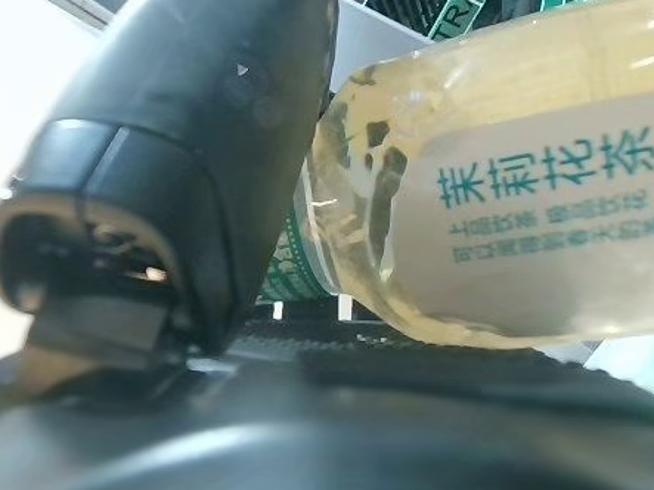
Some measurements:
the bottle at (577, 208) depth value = 8cm
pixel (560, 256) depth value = 8cm
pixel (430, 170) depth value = 8cm
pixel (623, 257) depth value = 8cm
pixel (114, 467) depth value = 5cm
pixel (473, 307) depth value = 9cm
